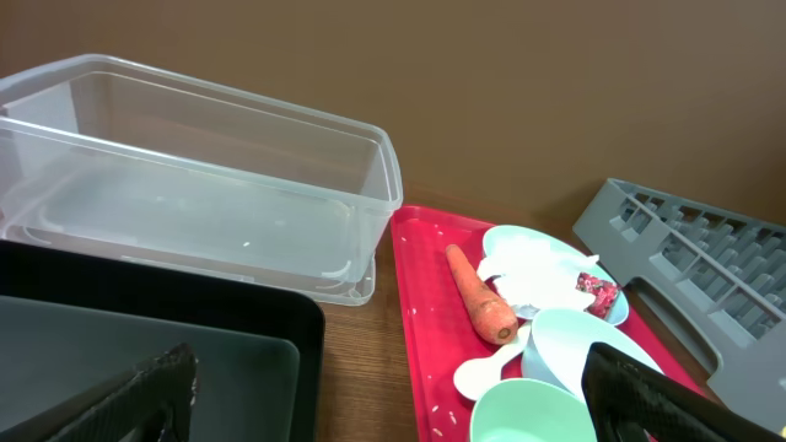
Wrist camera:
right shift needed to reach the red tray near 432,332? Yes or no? yes
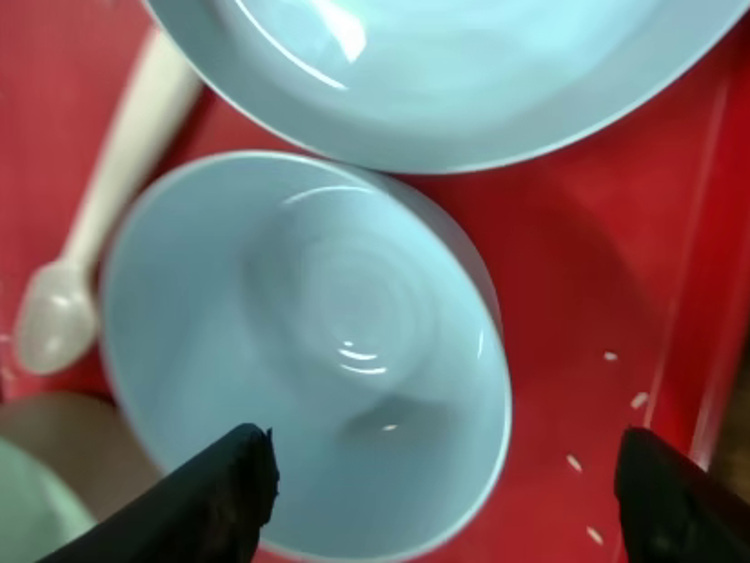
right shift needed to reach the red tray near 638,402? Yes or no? yes
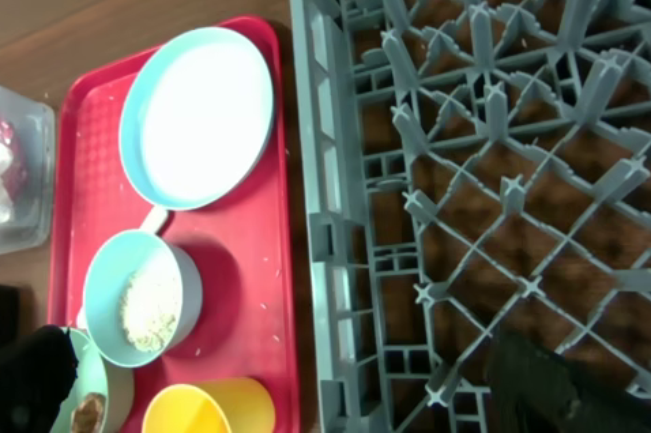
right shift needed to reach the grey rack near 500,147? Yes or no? yes
